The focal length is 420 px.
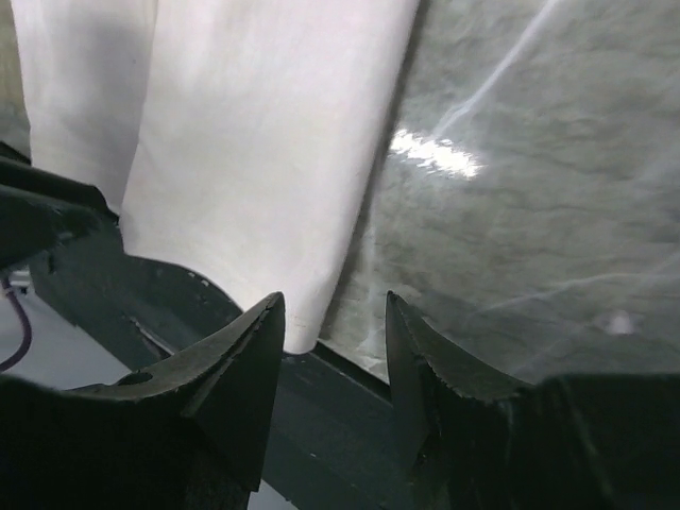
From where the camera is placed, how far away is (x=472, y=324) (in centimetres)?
15.4

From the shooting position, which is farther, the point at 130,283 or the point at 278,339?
the point at 130,283

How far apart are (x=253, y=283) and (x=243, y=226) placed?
0.087ft

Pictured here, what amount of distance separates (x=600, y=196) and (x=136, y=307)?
0.273 meters

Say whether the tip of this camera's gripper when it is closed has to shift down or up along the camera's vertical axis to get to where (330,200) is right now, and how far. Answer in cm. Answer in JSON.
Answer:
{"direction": "up", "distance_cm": 3.8}

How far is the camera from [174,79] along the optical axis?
0.185 metres

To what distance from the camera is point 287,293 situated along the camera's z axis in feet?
0.596

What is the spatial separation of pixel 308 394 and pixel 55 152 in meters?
0.224

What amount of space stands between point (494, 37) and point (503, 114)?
2.2 cm

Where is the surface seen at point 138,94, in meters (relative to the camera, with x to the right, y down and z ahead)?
(-0.109, -0.082, 0.215)

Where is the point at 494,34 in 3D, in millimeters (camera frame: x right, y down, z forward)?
(42, -63, 120)

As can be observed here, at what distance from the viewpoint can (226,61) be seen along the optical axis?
0.167 meters

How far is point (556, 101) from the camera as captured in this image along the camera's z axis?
0.386 ft

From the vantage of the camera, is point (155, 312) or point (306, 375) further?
point (155, 312)

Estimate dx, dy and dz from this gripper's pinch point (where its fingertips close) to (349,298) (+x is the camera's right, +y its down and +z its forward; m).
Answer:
(0.006, 0.001, 0.033)

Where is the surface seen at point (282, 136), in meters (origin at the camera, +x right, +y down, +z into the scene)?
(-0.026, -0.045, 0.162)

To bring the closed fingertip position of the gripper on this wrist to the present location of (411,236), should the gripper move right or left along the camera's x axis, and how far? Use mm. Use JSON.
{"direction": "right", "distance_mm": 29}

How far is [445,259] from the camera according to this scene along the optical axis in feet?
0.498

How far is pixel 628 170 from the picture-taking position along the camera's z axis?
11.4 centimetres

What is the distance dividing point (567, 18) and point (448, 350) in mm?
93

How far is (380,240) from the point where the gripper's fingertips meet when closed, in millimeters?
33

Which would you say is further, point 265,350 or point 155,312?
point 155,312

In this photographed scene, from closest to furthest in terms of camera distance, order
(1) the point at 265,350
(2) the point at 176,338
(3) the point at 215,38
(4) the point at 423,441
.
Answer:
1. (4) the point at 423,441
2. (1) the point at 265,350
3. (3) the point at 215,38
4. (2) the point at 176,338

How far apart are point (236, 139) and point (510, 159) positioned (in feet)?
0.360

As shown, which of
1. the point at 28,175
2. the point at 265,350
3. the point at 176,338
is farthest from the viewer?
the point at 176,338

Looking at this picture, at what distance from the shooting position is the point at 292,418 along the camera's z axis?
0.744 ft

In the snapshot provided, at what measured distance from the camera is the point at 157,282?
0.846 feet
